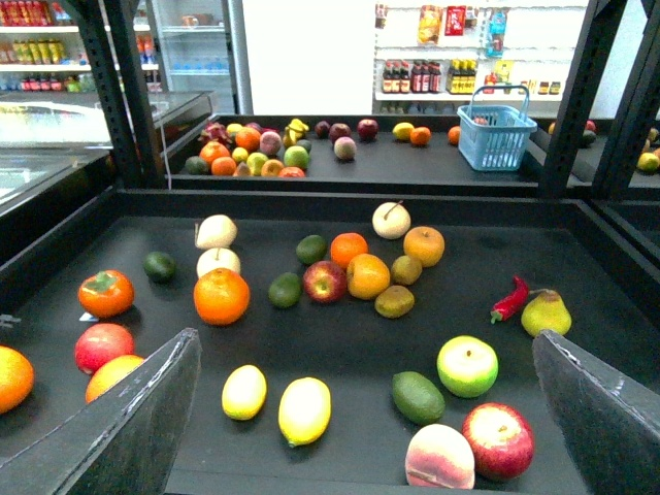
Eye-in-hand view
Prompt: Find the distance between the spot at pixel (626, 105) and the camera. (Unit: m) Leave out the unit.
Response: 0.895

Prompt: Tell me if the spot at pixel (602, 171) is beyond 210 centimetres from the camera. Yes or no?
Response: No.

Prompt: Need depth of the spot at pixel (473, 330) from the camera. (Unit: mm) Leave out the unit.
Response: 697

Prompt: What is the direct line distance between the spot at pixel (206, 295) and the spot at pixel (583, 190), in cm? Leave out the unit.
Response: 93.0

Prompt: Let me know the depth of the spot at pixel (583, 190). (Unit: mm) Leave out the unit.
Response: 1018

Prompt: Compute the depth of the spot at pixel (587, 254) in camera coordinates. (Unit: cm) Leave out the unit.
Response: 88.6

